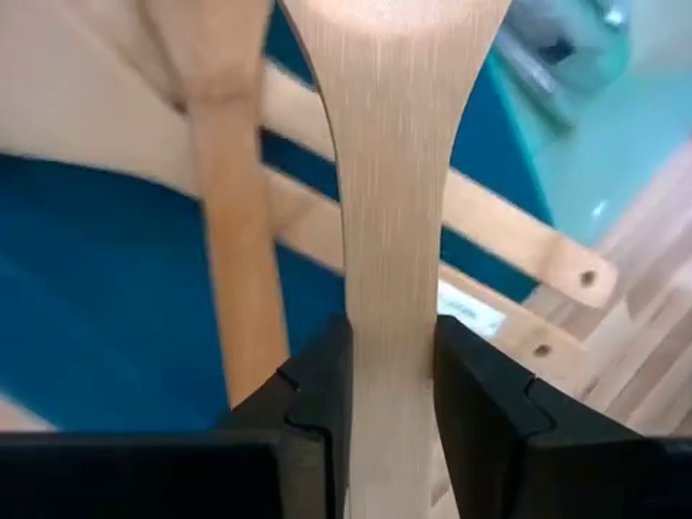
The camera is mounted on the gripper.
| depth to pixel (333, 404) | 2.8 inches |
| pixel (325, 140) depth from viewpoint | 6.5 inches |
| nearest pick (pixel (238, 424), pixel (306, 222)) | pixel (238, 424) |
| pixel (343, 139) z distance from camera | 3.8 inches |
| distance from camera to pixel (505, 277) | 8.4 inches |
